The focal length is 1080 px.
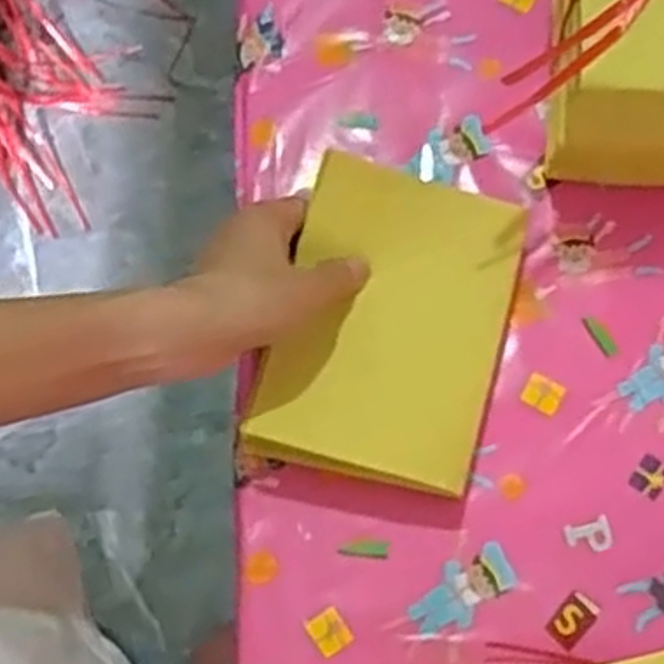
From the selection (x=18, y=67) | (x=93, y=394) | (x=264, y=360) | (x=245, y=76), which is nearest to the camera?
(x=93, y=394)

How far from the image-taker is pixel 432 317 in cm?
56.3

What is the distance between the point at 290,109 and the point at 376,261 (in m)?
0.130

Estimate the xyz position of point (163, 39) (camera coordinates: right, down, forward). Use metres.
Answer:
(-0.233, -0.405, 1.513)

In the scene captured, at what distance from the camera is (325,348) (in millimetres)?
563

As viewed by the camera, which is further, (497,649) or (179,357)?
(497,649)

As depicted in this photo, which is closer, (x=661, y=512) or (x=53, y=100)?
(x=661, y=512)

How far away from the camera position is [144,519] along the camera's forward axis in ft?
4.312

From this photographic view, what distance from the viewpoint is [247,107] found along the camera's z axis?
0.649 meters

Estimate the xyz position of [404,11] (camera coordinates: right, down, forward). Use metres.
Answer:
(0.044, -0.193, 0.649)

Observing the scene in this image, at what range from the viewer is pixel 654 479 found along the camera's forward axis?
576 mm

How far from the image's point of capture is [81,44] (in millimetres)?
1506

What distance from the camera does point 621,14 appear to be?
1.657 feet

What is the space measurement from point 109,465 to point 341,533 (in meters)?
0.834

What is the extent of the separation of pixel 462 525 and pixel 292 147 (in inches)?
9.60

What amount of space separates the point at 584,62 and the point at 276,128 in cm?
21.1

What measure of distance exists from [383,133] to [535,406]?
0.605ft

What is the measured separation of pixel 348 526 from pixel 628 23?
29.0cm

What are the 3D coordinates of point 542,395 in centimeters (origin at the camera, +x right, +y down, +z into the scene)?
(11.5, 3.5, 58.7)

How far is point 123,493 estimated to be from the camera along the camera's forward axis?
1336mm

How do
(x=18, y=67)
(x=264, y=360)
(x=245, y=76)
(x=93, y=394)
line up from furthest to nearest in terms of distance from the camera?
(x=18, y=67), (x=245, y=76), (x=264, y=360), (x=93, y=394)

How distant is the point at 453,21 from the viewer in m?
0.649
